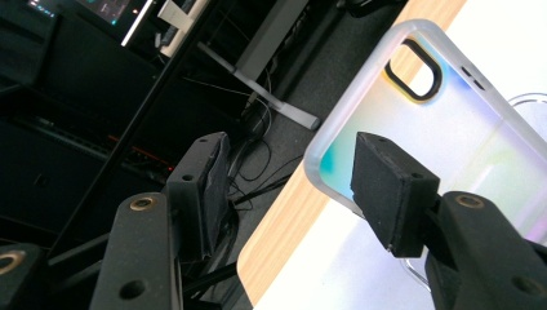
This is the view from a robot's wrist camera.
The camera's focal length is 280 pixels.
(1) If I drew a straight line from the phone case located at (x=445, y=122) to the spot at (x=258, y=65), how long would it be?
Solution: Approx. 57.4 in.
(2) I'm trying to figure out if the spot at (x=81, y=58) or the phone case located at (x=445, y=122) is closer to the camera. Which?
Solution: The phone case located at (x=445, y=122).
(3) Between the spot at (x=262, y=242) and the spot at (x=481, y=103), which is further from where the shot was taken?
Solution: The spot at (x=262, y=242).
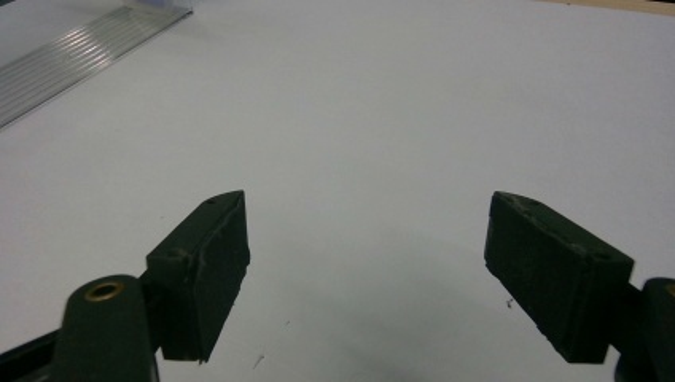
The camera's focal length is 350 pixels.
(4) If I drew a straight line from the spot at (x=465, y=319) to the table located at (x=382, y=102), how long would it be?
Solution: Approx. 6.1 in.
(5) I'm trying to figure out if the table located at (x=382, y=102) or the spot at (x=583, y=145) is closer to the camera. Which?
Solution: The spot at (x=583, y=145).
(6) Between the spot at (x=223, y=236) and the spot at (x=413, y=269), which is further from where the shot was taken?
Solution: The spot at (x=413, y=269).
